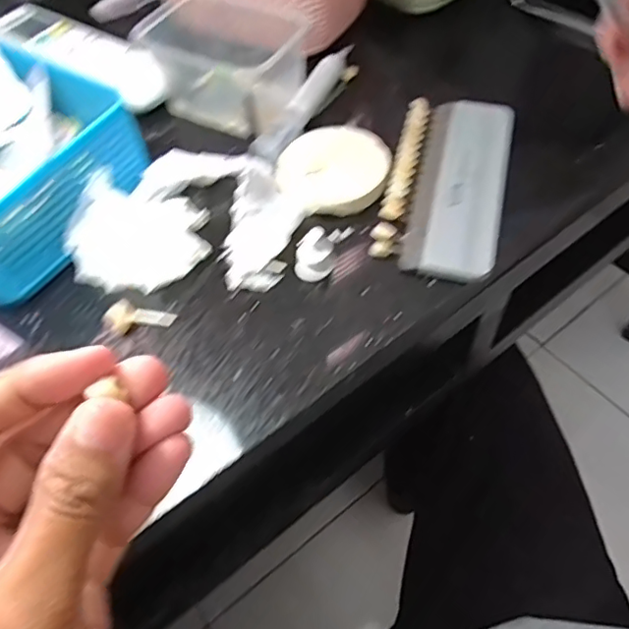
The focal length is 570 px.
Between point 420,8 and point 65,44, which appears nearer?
point 65,44

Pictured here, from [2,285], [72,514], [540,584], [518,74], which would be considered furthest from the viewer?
[518,74]

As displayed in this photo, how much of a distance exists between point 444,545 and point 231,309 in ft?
1.106

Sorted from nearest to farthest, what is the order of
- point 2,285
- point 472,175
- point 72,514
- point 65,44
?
point 72,514 < point 2,285 < point 472,175 < point 65,44

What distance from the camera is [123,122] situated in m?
0.342

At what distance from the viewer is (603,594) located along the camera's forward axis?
0.488 metres

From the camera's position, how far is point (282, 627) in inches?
34.89

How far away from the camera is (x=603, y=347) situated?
4.371ft

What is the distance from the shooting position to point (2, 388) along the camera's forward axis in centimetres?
15.2

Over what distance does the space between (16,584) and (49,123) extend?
287 mm

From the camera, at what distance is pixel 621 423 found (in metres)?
1.066

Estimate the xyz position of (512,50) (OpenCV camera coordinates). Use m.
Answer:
(0.192, -0.256, 0.554)

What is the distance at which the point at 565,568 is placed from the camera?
499mm

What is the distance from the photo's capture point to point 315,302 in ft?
1.042

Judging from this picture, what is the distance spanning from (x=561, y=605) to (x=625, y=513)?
644 mm

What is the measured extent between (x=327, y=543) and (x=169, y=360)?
74.6cm

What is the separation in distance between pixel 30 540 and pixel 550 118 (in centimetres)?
60.1

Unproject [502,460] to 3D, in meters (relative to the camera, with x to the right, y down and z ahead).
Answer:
(0.175, 0.136, 0.533)

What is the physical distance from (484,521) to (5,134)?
48.2 centimetres

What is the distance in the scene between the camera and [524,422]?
557 mm

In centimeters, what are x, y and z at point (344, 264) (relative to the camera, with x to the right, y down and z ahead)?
(1.7, -2.9, 33.0)

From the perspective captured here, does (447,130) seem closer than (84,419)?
No
